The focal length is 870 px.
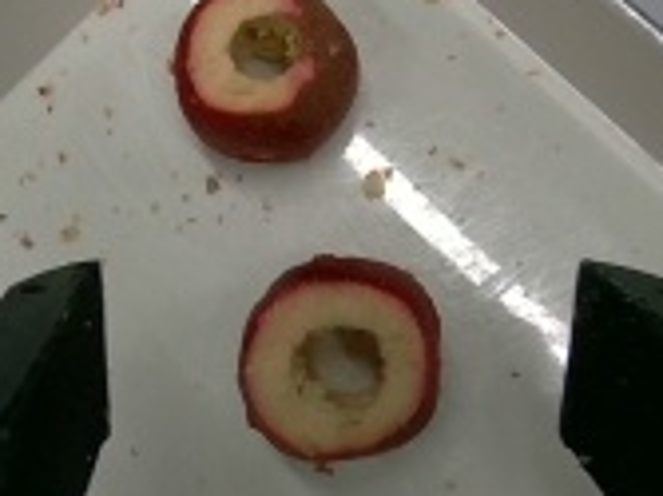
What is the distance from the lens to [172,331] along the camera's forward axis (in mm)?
143

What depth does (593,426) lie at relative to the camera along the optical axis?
0.320ft

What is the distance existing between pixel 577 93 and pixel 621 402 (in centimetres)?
6.7

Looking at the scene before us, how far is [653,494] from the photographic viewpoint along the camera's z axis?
0.086 metres

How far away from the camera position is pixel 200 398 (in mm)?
141

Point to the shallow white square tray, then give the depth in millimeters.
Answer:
(577, 73), 141 millimeters

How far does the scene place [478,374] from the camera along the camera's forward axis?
0.453 feet

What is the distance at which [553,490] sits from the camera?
0.441 feet

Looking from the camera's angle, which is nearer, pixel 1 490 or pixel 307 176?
pixel 1 490

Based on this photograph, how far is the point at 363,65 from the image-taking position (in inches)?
5.80

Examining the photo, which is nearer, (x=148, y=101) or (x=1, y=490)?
(x=1, y=490)

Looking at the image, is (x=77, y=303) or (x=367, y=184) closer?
(x=77, y=303)

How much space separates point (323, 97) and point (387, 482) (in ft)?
0.199

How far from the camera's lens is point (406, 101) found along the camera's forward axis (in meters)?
0.146

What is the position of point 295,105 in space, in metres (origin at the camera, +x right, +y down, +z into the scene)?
(-0.006, -0.021, 0.130)

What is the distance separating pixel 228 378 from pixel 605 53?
7.8cm

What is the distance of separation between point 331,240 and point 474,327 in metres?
0.027

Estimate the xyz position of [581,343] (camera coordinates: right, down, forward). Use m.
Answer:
(0.028, 0.011, 0.100)
